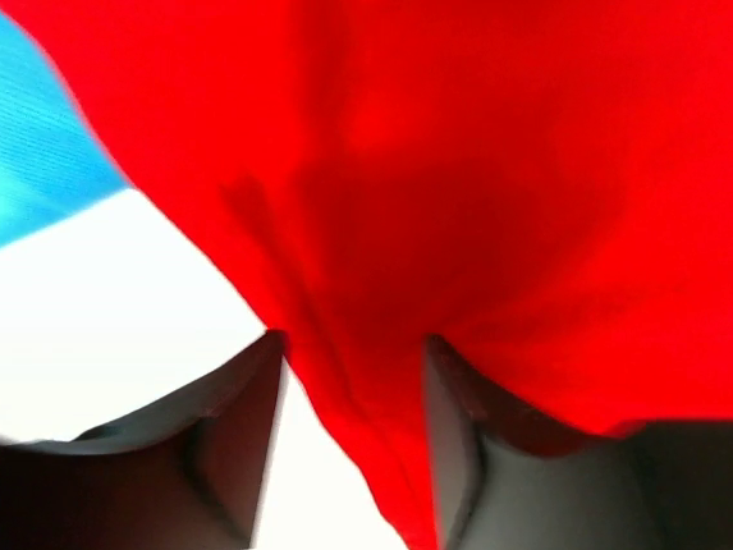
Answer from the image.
Work out how far the teal-blue t-shirt at <22, 141> is from the camera's viewpoint. Measure in m. Tell me briefly.

That's 0.148m.

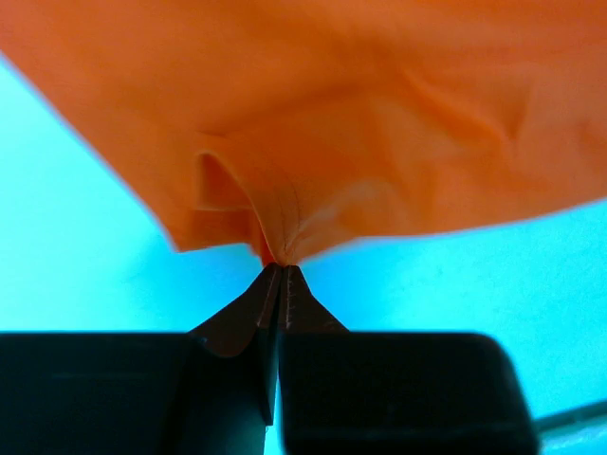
Work out how far the cloth at <379, 114> is from the camera's viewpoint. Measure in m. Tell me briefly.

That's 0.162m.

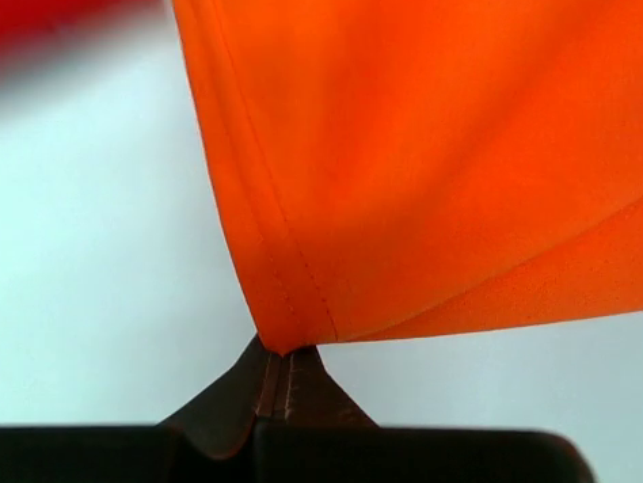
Work out how far the spot at <155, 345> is from the camera's viewpoint. Measure in m. Tell me briefly.

That's 0.338m.

